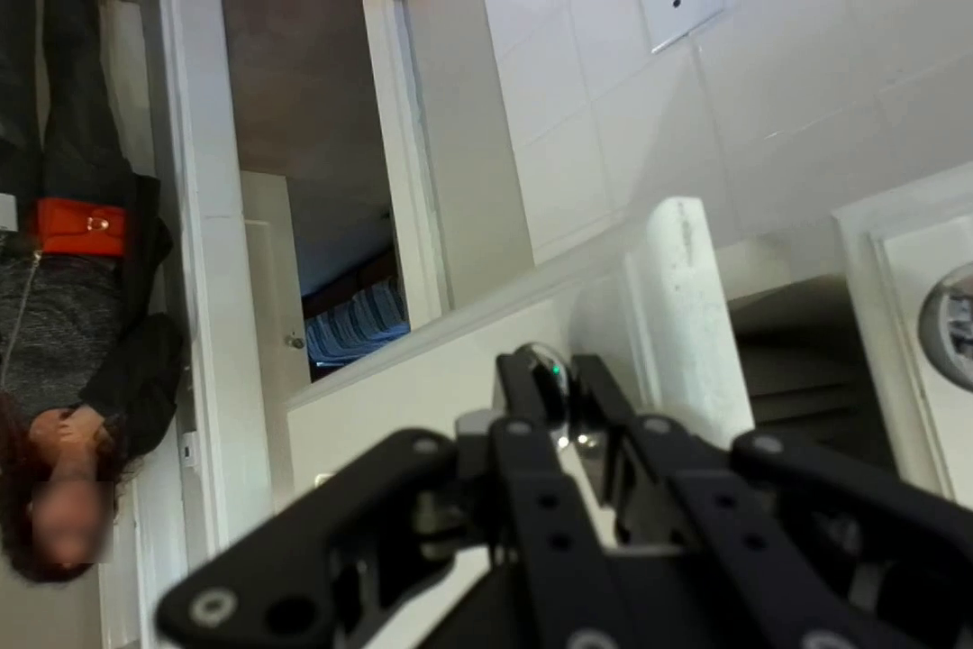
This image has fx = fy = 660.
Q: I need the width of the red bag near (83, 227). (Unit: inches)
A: 4.8 in.
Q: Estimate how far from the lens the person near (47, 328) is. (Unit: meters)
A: 1.492 m.
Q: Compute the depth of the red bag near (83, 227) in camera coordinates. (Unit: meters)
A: 1.527 m.
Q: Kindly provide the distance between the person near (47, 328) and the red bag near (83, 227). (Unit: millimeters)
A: 244 mm.
